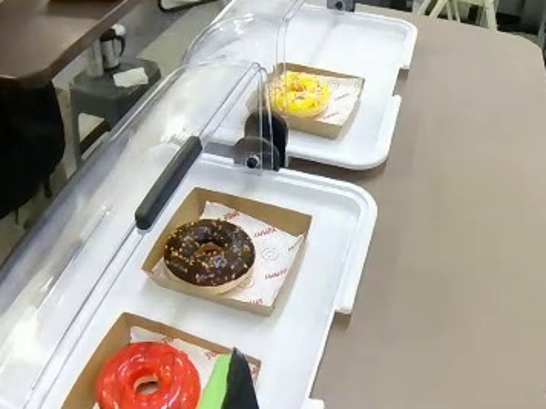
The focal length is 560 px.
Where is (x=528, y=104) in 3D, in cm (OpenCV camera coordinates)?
(41.4, -16.4, 83.1)

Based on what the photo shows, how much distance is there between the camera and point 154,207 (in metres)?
0.371

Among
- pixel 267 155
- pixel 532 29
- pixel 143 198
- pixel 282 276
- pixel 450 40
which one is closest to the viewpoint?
pixel 143 198

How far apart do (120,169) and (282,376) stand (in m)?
0.229

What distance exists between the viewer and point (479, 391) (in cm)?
48.1

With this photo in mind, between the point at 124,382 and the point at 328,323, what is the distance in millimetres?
195

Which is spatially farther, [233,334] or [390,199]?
[390,199]

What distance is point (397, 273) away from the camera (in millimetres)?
585

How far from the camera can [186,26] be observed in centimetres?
275.7

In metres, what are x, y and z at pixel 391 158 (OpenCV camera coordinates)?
(0.157, -0.061, 0.724)

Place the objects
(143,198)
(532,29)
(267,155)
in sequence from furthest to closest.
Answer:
(532,29) > (267,155) > (143,198)

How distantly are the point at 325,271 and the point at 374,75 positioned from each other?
1.343 ft

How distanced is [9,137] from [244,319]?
0.514 meters

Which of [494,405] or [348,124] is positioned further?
[348,124]

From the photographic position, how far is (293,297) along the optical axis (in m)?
0.551

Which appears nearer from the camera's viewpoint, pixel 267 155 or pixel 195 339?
pixel 195 339

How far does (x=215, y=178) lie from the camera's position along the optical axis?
2.173 feet

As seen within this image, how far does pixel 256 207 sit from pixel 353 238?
0.362 ft

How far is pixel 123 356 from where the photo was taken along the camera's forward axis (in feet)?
1.524

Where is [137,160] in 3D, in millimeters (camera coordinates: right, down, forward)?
(-112, -36, 449)

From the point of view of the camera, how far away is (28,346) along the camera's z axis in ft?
1.053

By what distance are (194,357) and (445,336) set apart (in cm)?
24.7

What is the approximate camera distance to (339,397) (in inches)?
18.99
